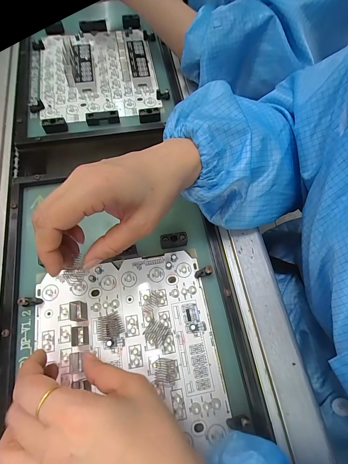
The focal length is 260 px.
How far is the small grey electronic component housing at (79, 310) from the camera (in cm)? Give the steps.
Endpoints: (78, 300), (78, 322)
Actual size ~ 2.2 cm
Size in pixels = 322 - 300 = 22 px
Distance from the camera = focal length * actual size / size in pixels = 260 * 2.2 / 22 = 26.0 cm
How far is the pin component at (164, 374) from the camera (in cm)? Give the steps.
Endpoints: (165, 358), (165, 387)
Actual size ~ 2.8 cm
Size in pixels = 387 - 358 = 29 px
Distance from the camera = focal length * actual size / size in pixels = 260 * 2.8 / 29 = 25.1 cm
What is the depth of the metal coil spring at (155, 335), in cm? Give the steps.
Endpoints: (164, 324), (150, 344)
Actual size ~ 2.5 cm
Size in pixels = sqrt((164 - 150)**2 + (344 - 324)**2) = 24 px
Distance from the camera = focal length * actual size / size in pixels = 260 * 2.5 / 24 = 27.1 cm
